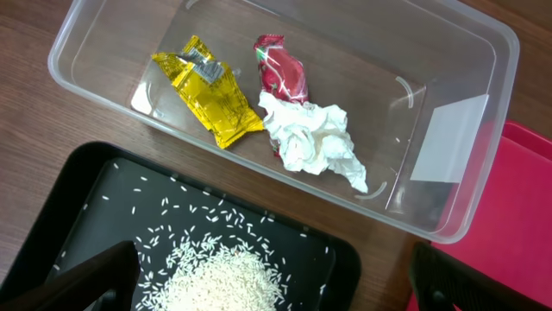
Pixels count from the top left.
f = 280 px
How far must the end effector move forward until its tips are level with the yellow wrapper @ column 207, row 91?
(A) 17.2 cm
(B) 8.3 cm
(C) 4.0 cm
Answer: (A)
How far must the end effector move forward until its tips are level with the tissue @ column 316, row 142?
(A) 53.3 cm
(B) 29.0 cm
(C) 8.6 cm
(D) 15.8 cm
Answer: (D)
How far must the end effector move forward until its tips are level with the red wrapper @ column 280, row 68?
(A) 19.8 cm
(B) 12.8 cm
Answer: (A)
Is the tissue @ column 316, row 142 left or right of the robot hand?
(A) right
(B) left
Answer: (A)
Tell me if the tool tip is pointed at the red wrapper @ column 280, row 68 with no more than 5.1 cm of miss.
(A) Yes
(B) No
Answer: (A)
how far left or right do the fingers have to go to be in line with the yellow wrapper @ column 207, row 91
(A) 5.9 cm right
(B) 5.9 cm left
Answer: (B)
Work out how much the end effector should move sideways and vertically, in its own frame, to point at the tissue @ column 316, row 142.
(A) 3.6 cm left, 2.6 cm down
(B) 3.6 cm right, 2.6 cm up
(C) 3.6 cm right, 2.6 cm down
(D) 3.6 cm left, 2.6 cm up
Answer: (C)
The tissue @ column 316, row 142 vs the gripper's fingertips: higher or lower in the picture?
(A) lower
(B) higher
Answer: (B)
